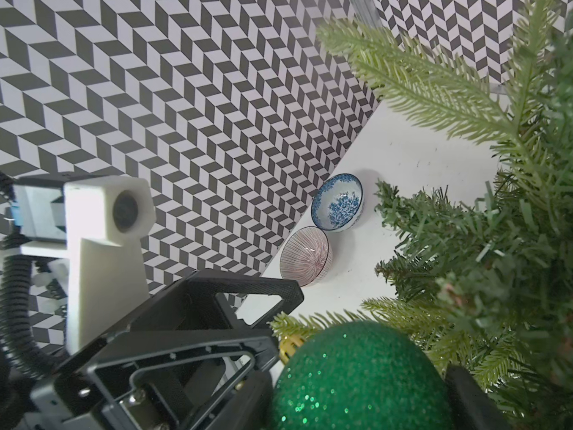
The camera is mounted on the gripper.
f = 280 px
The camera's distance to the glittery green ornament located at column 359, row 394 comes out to 66 mm.
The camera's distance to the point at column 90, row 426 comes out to 145 mm.
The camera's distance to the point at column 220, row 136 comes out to 591 mm.
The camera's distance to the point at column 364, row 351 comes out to 71 mm.
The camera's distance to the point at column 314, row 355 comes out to 75 mm.
